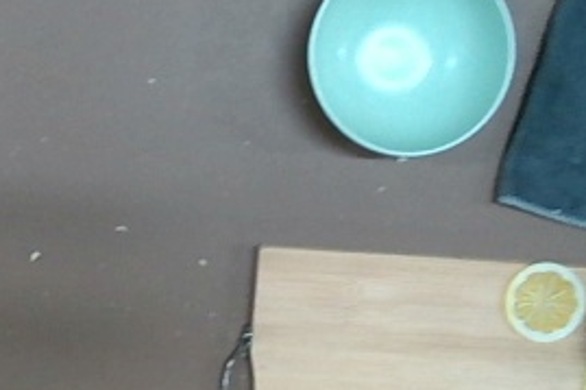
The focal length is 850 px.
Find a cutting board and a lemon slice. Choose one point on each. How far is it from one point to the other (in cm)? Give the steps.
Cutting board: at (395, 382), depth ≈ 61.3 cm
Lemon slice: at (545, 299), depth ≈ 60.3 cm
Offset across the image ≈ 12.2 cm
Depth offset = 61.3 − 60.3 = 1.0 cm
Distance = √(offset across the image² + depth offset²) = √(12.2² + 1.0²) = 12.2 cm
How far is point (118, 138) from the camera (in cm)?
60.7
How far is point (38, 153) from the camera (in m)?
0.61
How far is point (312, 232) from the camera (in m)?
0.61
